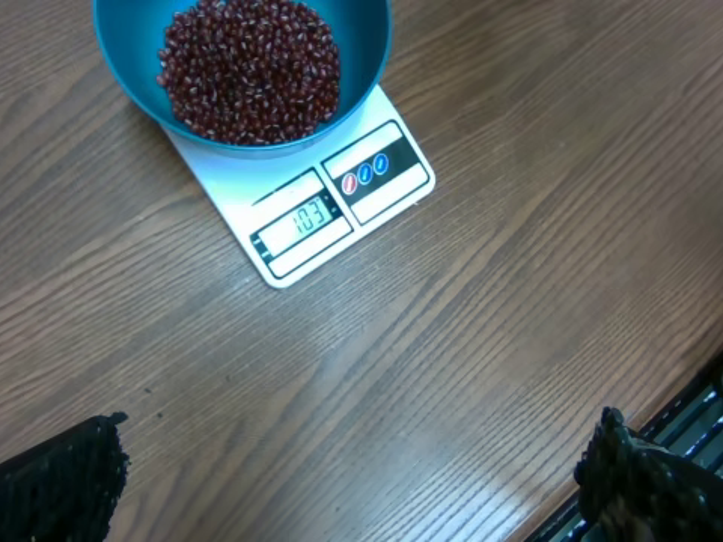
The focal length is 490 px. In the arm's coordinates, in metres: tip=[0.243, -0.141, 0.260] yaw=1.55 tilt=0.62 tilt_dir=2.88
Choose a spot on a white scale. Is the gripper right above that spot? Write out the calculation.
White scale: at (303, 202)
Spot straight below the gripper: (298, 369)
Error right in the picture ≈ -0.001 m
Error up in the picture ≈ 0.121 m
Picture right, in the arm's axes = (cos(yaw), sin(yaw)) = (cos(1.55), sin(1.55)) = (0.021, 1.000)
Picture up, in the arm's axes = (-sin(yaw), cos(yaw)) = (-1.000, 0.021)
Move = error right × picture right + error up × picture up = -0.001 × (0.021, 1.000) + 0.121 × (-1.000, 0.021) = (-0.121, 0.002) m
Goal = tip + move = (0.243, -0.141) + (-0.121, 0.002) = (0.122, -0.139) m
Distance to move = √((-0.121)² + 0.002²) = 0.121 m
Lined up (within 0.02 m)? 0.121 ≥ 0.02, so no
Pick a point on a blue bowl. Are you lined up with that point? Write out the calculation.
Blue bowl: at (131, 21)
Spot straight below the gripper: (298, 369)
Error right in the picture ≈ -0.111 m
Error up in the picture ≈ 0.213 m
Picture right, in the arm's axes = (cos(yaw), sin(yaw)) = (cos(1.55), sin(1.55)) = (0.021, 1.000)
Picture up, in the arm's axes = (-sin(yaw), cos(yaw)) = (-1.000, 0.021)
Move = error right × picture right + error up × picture up = -0.111 × (0.021, 1.000) + 0.213 × (-1.000, 0.021) = (-0.215, -0.107) m
Goal = tip + move = (0.243, -0.141) + (-0.215, -0.107) = (0.028, -0.248) m
Distance to move = √((-0.215)² + (-0.107)²) = 0.240 m
Lined up (within 0.02 m)? 0.240 ≥ 0.02, so no
